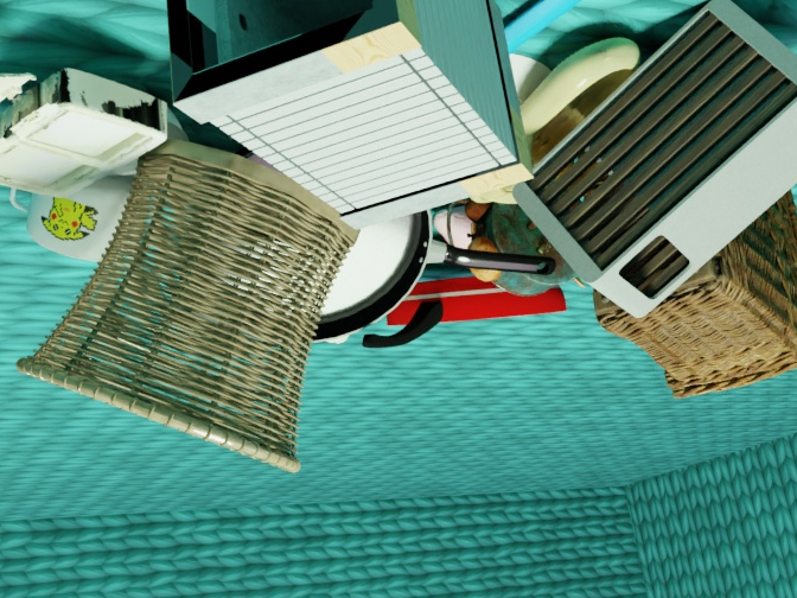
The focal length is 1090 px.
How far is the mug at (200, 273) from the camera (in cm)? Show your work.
Edge pixels: (185, 227), (185, 336)
Physical size: about 11.3 cm
Size in the image = 336 - 227 = 109 px
Distance = focal length * physical size / size in the image = 1090 * 11.3 / 109 = 113.0 cm
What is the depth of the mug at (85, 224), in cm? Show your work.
Edge pixels: (27, 218), (120, 218)
Physical size: about 8.1 cm
Size in the image = 120 - 27 = 93 px
Distance = focal length * physical size / size in the image = 1090 * 8.1 / 93 = 94.9 cm
